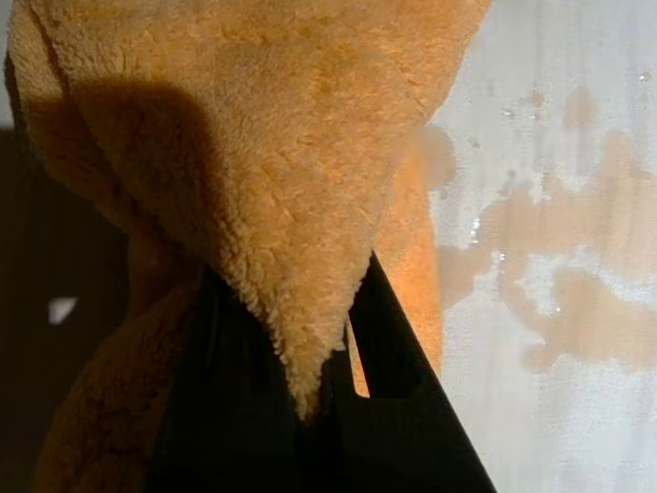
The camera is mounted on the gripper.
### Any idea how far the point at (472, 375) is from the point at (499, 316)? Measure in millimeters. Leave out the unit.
21

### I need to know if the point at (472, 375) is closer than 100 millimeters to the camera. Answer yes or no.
no

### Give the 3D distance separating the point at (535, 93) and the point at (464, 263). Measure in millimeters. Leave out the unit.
59

